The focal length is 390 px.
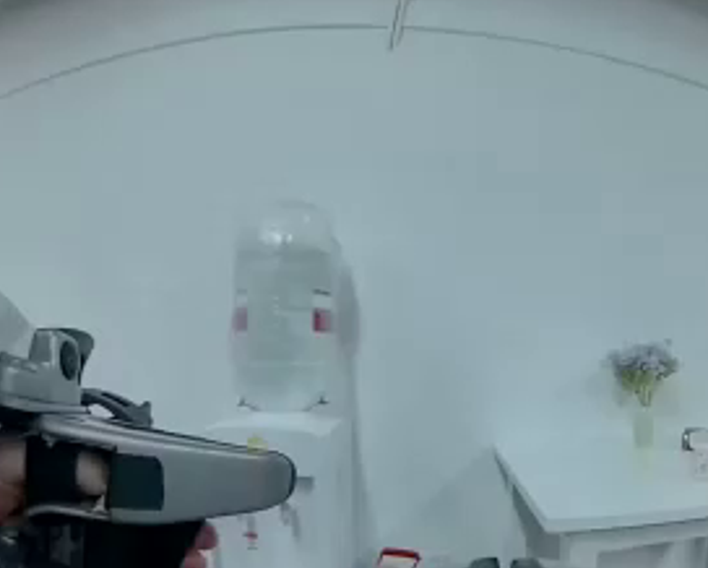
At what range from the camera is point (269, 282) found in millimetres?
953

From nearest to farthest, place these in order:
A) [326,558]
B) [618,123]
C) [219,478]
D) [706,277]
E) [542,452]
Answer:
1. [219,478]
2. [326,558]
3. [542,452]
4. [706,277]
5. [618,123]

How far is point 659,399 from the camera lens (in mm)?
964

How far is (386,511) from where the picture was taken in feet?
3.53

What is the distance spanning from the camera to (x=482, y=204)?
3.944 feet

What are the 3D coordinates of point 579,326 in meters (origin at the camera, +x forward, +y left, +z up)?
(1.069, -0.683, -0.118)

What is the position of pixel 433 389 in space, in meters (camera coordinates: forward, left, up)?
(1.120, -0.223, -0.309)

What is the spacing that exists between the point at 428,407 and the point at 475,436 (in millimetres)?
167

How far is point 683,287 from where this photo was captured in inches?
40.18

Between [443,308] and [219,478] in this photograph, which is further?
[443,308]

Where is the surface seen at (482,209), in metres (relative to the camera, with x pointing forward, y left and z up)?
(1.199, -0.388, 0.243)

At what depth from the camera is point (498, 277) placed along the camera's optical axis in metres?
1.15

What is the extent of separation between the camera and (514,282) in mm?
1136

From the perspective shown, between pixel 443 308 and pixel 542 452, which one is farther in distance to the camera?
pixel 443 308

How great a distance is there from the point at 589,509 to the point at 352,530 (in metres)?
0.82

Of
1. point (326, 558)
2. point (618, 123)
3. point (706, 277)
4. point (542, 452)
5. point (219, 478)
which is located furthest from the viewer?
point (618, 123)

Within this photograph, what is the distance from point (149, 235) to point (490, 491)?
1.38 metres

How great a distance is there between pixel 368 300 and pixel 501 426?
21.72 inches

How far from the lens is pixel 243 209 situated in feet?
4.39

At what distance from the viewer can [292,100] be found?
138.7 cm

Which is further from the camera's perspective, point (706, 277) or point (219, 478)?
point (706, 277)

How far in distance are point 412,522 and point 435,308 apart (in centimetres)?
65.9

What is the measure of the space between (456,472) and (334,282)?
0.65 m
